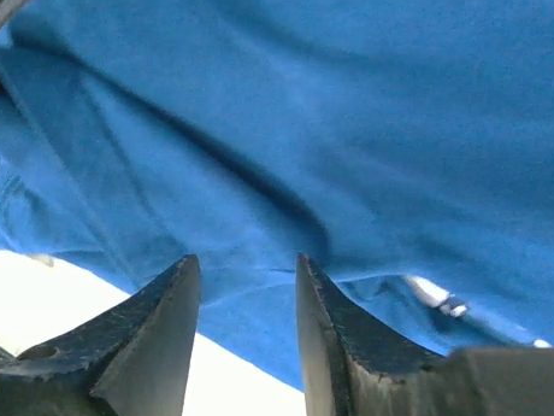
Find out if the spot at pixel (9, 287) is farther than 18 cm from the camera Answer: Yep
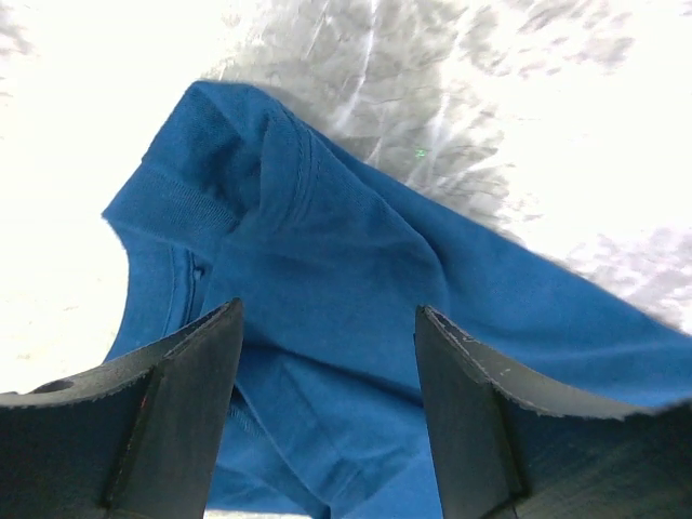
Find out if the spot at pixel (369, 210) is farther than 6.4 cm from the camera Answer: Yep
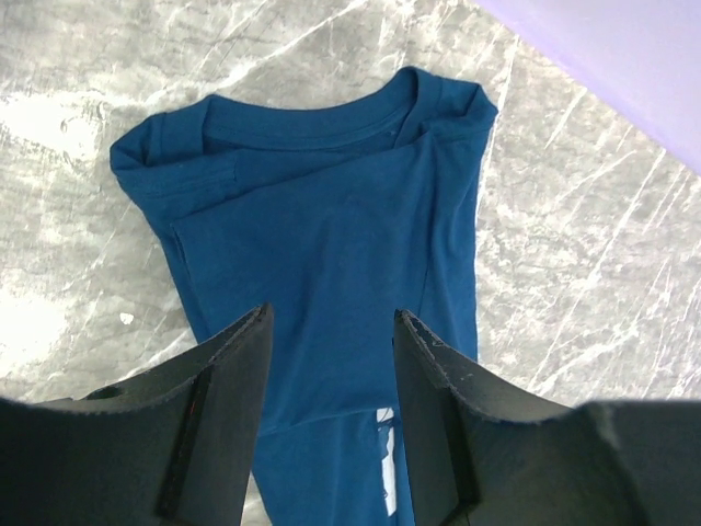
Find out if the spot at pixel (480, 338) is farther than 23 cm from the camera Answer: Yep
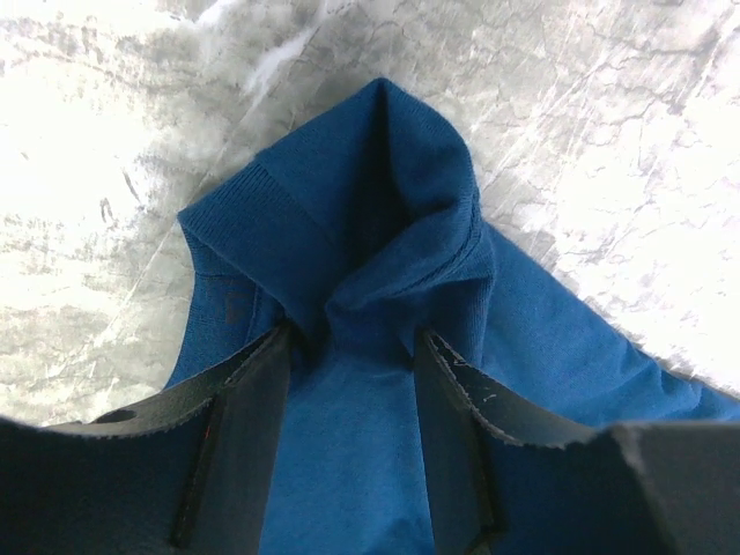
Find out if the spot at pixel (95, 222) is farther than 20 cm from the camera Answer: Nope
